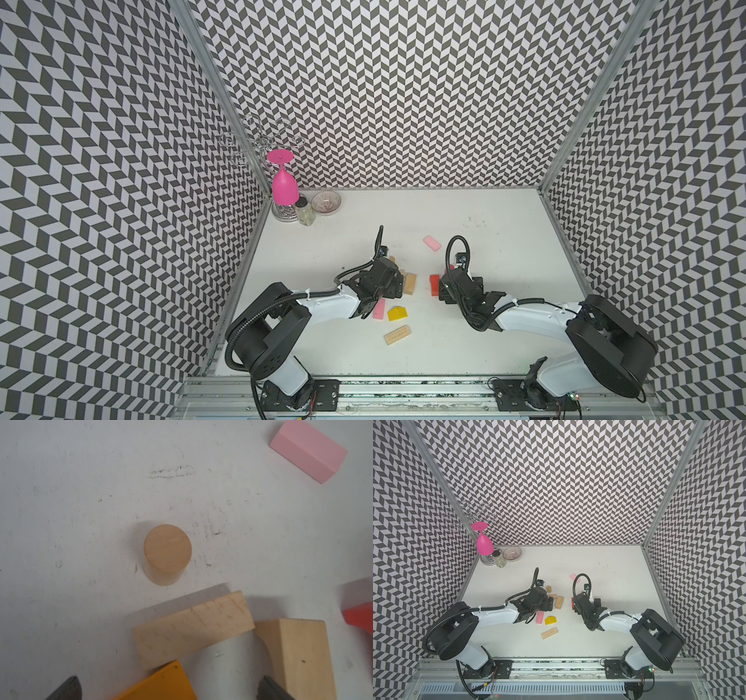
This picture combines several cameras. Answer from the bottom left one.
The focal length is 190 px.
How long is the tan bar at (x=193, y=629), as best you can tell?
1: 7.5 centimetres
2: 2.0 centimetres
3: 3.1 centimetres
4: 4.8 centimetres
1: 7.5 centimetres
